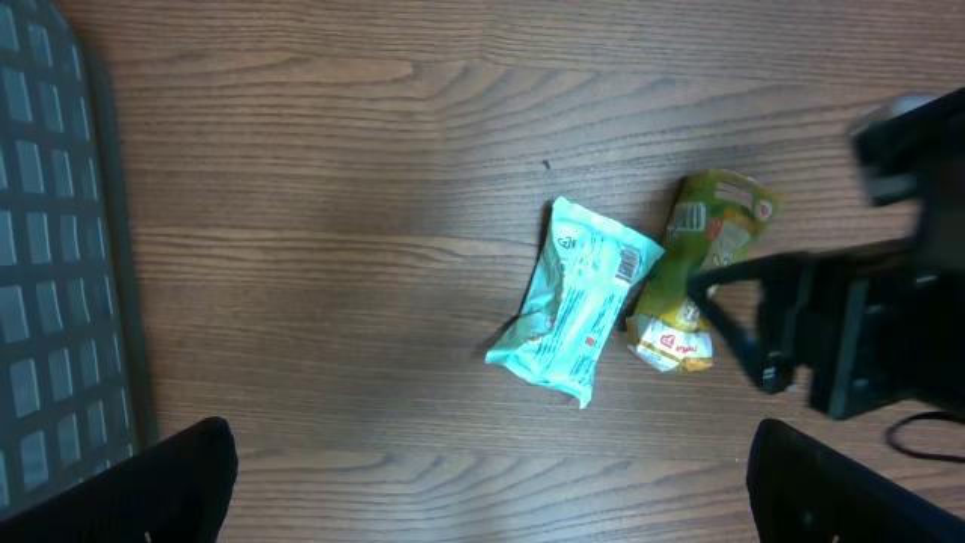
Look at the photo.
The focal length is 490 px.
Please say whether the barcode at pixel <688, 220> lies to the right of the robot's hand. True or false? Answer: True
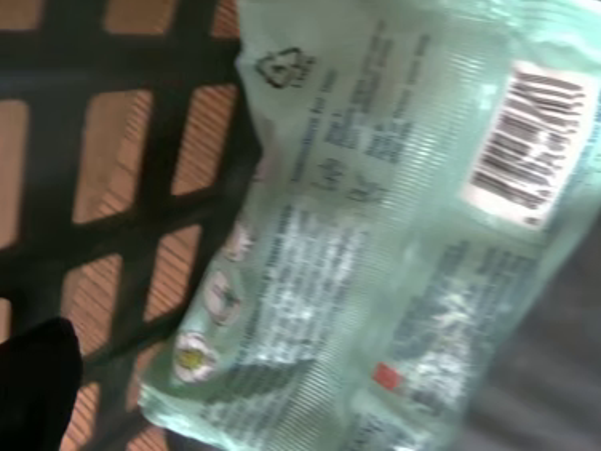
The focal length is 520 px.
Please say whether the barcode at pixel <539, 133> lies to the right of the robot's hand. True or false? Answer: True
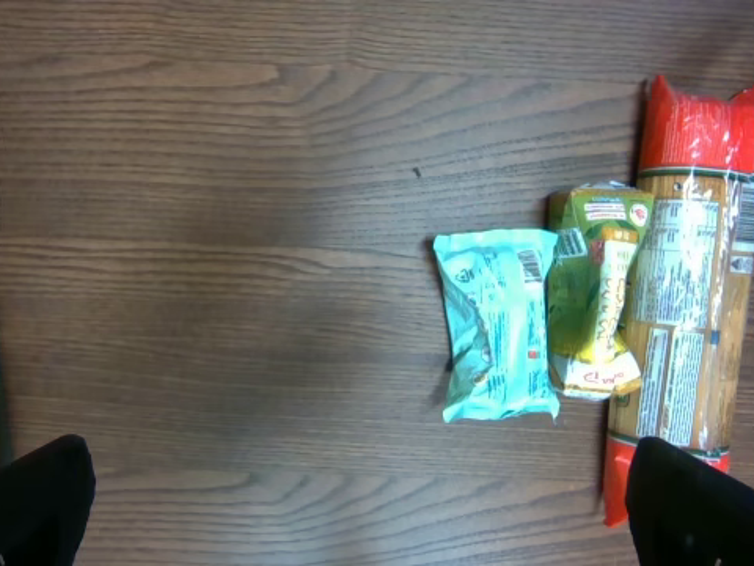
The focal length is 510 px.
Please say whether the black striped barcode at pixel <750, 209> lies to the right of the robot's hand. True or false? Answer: True
